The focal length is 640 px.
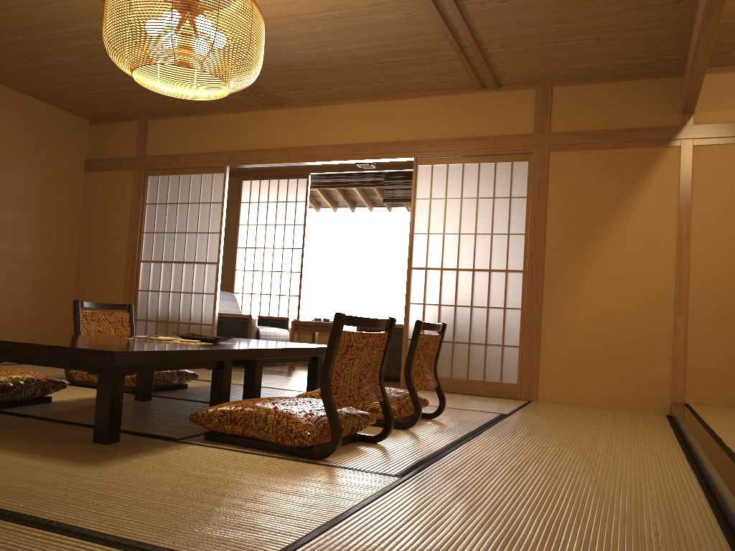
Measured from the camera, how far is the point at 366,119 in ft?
18.3

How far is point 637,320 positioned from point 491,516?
3315 mm

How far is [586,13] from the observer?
392 centimetres

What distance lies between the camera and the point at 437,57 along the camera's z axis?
468 cm

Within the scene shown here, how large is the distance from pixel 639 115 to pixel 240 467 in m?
4.04

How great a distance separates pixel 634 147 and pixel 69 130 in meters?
5.44

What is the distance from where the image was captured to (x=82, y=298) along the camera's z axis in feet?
21.9

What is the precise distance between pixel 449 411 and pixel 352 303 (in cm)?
1010

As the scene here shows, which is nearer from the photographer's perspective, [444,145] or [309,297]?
[444,145]

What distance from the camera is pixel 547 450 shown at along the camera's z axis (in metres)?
2.84

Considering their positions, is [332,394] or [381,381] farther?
[381,381]

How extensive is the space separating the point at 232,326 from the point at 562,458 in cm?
429

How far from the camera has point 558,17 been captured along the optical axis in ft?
13.1

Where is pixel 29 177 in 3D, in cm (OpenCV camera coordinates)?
(-329, -108, 619)

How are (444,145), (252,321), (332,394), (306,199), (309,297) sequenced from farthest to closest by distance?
(309,297)
(306,199)
(252,321)
(444,145)
(332,394)

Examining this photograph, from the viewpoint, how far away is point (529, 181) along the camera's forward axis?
5.02 meters

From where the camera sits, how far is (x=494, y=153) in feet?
16.8

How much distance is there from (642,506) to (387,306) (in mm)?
11722

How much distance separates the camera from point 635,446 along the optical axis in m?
3.07

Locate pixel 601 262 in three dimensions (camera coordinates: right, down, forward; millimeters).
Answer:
(1751, -189, 4754)

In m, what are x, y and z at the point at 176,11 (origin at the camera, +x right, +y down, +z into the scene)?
(-0.95, -1.37, 3.16)

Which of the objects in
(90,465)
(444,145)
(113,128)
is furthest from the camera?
(113,128)
